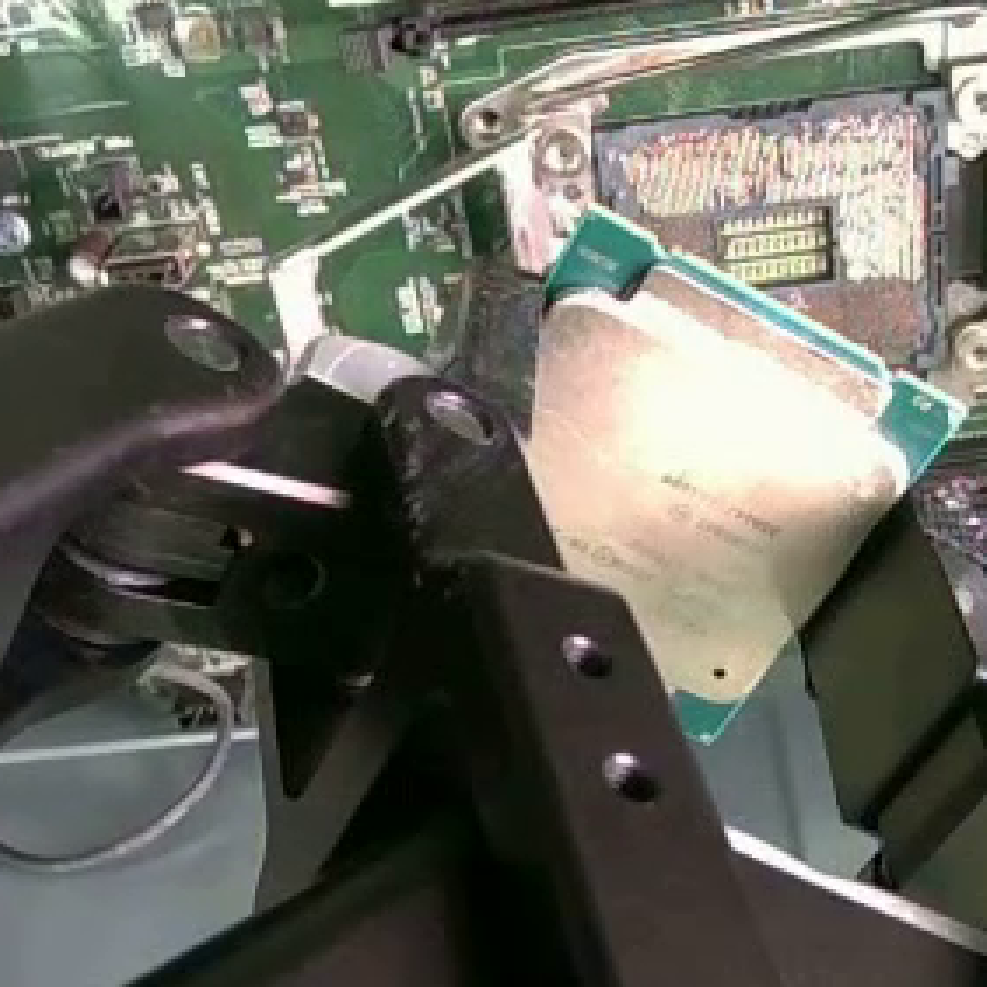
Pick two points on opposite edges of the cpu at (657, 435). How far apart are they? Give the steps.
Actual span: about 4.1 cm
Opposite edges: (540, 343), (838, 577)
Span in the image = sqrt((838 - 540)^2 + (577 - 343)^2) = 379 px
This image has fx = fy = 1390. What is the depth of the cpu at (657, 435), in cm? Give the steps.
Distance from the camera = focal length * actual span / span in the image = 1390 * 4.1 / 379 = 15.0 cm
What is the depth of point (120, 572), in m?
0.109
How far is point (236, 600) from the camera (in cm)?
11.4
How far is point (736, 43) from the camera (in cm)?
22.6
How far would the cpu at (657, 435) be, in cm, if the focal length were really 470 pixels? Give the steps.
Distance from the camera = focal length * actual span / span in the image = 470 * 4.1 / 379 = 5.1 cm
